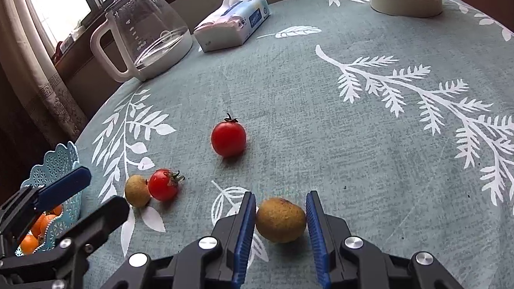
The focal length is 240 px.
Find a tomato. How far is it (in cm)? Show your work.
Position in the image: (228, 137)
Edge pixels: (216, 125), (242, 151)
Apparent size = sqrt((242 - 216)^2 + (151 - 125)^2) = 37 px
Actual size: about 3.0 cm
Depth = focal length * actual size / apparent size = 240 * 3.0 / 37 = 19.5 cm
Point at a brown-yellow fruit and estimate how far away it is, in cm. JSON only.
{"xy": [279, 219], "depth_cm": 11.3}
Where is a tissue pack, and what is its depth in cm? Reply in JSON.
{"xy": [239, 16], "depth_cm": 34.1}
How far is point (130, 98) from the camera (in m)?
0.375
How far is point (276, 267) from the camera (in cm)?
12.1
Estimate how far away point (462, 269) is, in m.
0.081
